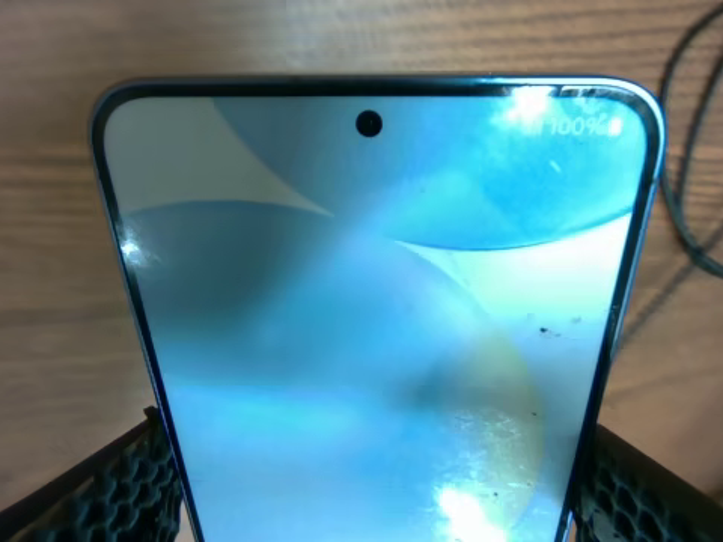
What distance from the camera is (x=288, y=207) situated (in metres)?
0.07

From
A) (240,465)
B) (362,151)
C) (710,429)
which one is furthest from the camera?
(710,429)

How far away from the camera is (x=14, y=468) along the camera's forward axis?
10.23 inches

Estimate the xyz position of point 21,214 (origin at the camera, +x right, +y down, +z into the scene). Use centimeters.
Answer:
(-14.6, -2.4, 21.5)

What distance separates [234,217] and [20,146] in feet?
0.62

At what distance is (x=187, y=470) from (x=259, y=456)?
0.047 ft

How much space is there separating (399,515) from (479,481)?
1.7 centimetres

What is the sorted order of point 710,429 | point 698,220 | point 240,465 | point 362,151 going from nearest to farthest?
point 362,151
point 240,465
point 698,220
point 710,429

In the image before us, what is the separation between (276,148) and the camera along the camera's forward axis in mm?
65

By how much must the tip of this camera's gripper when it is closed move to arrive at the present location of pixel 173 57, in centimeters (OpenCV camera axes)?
(-8.1, -12.2, 11.0)

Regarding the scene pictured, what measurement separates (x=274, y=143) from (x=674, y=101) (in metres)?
0.28

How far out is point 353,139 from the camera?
0.208ft

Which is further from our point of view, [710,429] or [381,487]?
[710,429]

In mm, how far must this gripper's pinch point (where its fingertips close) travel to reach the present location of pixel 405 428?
14

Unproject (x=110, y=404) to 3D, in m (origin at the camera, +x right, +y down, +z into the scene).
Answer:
(-0.130, 0.069, 0.258)

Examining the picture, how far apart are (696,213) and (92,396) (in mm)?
364

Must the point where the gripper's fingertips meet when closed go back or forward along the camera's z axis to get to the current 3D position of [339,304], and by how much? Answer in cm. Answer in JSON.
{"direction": "back", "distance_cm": 2.1}

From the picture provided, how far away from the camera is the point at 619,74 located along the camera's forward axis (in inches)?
9.86

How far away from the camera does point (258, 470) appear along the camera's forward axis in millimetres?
90

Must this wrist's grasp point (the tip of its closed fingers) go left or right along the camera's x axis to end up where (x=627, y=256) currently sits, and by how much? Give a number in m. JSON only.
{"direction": "right", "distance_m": 0.035}

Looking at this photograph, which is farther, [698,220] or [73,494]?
[698,220]

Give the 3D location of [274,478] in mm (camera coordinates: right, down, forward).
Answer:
(-16, 38, 91)

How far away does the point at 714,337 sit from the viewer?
343mm

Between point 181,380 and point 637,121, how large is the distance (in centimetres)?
7.8

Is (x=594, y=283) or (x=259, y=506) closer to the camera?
(x=594, y=283)

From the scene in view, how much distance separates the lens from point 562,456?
84mm

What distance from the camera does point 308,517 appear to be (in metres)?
0.10
